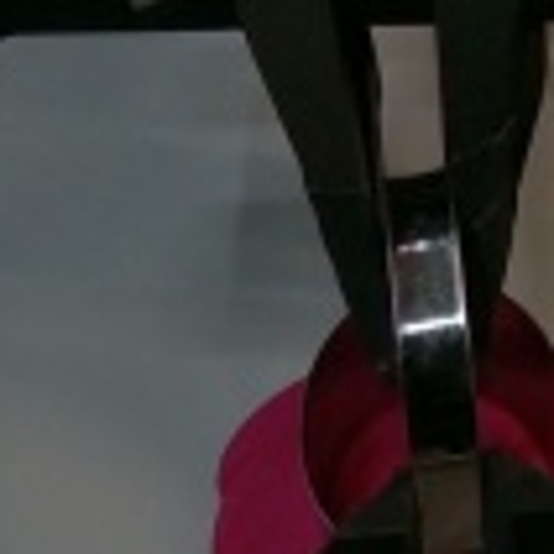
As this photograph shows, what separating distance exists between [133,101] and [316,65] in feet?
0.479

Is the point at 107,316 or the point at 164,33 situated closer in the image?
the point at 107,316

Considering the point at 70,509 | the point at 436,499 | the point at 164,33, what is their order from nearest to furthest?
1. the point at 436,499
2. the point at 70,509
3. the point at 164,33

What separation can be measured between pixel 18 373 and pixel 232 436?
64mm

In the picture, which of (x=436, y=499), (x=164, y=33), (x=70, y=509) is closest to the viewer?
(x=436, y=499)

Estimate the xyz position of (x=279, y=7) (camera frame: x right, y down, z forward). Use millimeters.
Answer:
(1, -40, 169)

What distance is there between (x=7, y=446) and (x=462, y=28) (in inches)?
5.56

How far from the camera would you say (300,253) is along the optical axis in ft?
0.819

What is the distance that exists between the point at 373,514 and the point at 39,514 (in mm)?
116

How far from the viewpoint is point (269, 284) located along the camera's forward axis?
0.244 m

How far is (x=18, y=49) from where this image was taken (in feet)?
1.059

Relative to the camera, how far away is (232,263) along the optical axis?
25.1 centimetres

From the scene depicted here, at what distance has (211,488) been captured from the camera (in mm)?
208

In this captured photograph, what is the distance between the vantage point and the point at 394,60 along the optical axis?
0.977 ft

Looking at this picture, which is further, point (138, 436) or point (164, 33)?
point (164, 33)

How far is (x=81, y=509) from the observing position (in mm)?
209

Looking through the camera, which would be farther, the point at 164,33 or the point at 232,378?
the point at 164,33

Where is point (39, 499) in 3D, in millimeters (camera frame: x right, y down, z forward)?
(-58, 42, 213)

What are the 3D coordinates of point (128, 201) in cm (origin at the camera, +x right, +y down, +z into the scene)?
(-4.5, -1.7, 27.2)

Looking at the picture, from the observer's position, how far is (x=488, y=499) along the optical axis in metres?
0.127

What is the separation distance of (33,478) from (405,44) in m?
0.171

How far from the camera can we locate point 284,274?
0.246m

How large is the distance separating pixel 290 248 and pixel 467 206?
0.335ft
